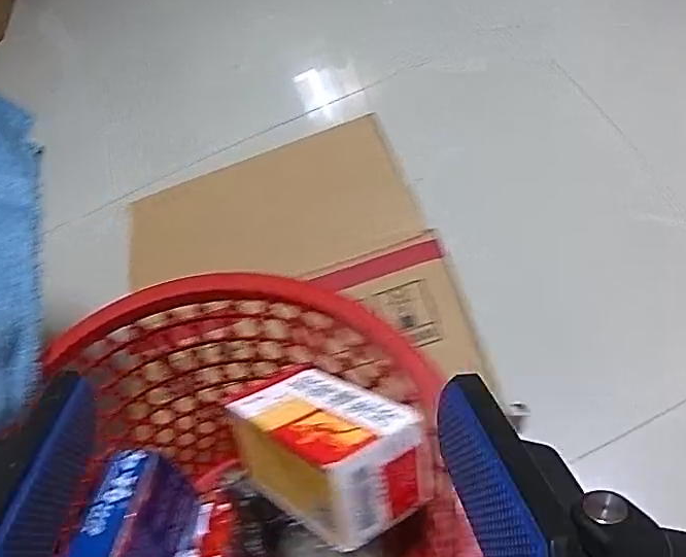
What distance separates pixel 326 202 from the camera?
0.47 m

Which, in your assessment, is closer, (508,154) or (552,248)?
(552,248)

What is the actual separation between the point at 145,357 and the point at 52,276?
0.97m

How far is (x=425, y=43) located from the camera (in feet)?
4.04

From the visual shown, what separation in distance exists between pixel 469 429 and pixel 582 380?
74.1 cm

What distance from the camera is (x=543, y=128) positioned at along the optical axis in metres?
1.02

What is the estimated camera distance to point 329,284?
0.43 m

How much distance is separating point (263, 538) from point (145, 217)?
0.31 metres

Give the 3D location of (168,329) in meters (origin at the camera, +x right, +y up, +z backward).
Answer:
(-0.085, -0.026, -0.302)

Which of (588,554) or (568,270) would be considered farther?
(568,270)

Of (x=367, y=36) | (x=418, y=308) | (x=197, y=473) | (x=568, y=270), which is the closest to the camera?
(x=197, y=473)

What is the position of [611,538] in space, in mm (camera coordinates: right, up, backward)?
(36, -35, -74)

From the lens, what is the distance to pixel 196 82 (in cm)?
138.2

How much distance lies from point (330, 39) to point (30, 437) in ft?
4.44

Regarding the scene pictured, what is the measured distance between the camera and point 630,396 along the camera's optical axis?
74.7 cm

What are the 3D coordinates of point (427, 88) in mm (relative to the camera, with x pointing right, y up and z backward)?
(166, 356, -1157)

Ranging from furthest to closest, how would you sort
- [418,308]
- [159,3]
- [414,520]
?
[159,3] > [418,308] > [414,520]

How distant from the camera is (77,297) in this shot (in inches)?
43.55

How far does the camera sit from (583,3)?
1.17 metres

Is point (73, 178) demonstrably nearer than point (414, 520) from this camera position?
No

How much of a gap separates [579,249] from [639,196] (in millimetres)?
138

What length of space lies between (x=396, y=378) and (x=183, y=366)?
0.12 meters

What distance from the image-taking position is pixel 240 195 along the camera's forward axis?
491mm
